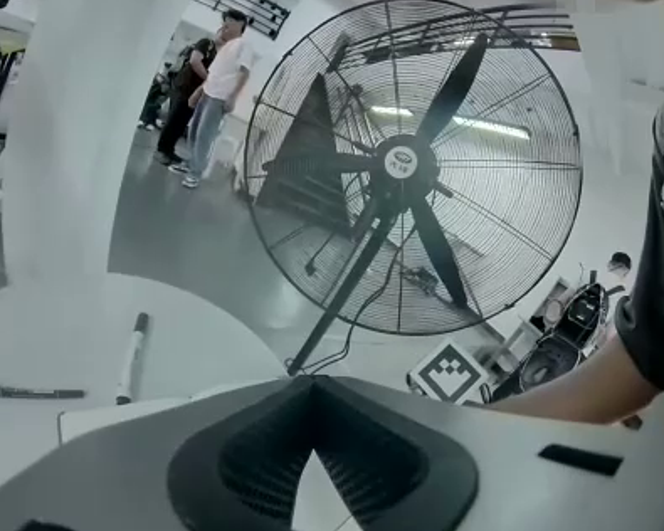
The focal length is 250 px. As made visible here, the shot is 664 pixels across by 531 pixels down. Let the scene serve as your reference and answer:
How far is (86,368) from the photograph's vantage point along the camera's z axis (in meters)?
0.210

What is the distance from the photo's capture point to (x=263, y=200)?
63.2cm

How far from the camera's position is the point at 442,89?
0.440 m

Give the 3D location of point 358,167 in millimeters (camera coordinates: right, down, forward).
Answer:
(61, -216, 533)

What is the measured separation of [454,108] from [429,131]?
7.4 centimetres

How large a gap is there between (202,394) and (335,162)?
508 millimetres

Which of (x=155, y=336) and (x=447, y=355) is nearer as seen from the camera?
(x=447, y=355)

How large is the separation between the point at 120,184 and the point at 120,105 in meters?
0.261

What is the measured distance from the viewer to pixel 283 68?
0.505m

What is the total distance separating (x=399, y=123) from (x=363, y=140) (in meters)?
0.083

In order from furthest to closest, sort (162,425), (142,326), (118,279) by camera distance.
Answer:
(118,279) → (142,326) → (162,425)

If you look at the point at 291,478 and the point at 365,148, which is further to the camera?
the point at 365,148

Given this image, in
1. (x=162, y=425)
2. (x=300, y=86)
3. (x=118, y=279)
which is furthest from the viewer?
(x=300, y=86)

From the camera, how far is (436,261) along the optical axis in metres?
0.566

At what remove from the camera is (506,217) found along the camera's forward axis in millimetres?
493

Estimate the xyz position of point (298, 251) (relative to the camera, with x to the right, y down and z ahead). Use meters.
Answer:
(-0.089, -0.038, 0.669)

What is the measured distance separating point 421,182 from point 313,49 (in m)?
0.399

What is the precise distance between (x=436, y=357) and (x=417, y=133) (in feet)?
1.440

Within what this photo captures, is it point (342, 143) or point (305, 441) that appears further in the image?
point (342, 143)

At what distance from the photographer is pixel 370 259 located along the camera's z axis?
644 millimetres

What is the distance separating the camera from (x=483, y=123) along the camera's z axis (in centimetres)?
44.7

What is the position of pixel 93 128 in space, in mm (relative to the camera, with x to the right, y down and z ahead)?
(-441, -252, 314)

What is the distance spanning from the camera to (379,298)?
0.667 meters
